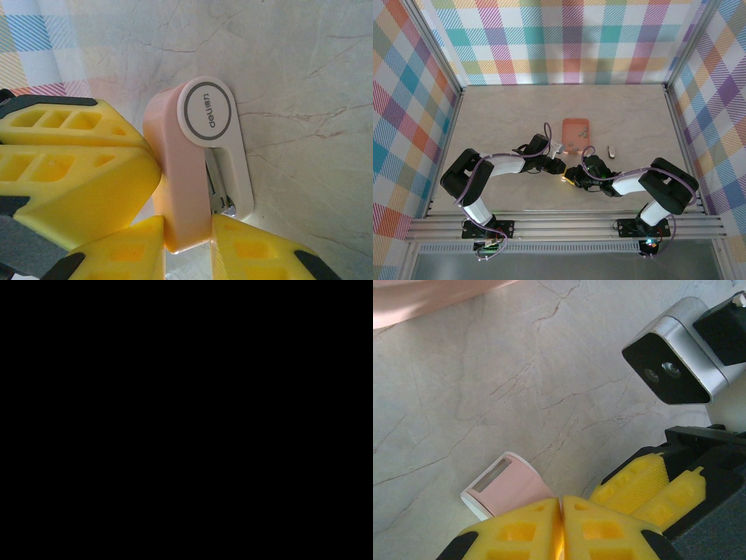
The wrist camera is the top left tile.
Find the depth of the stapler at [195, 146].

Estimated at 8 cm.

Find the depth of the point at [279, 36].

Estimated at 7 cm.

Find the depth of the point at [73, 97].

Estimated at 10 cm.

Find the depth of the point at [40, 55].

Estimated at 59 cm.

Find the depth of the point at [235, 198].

Estimated at 9 cm.

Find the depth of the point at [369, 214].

Estimated at 6 cm.

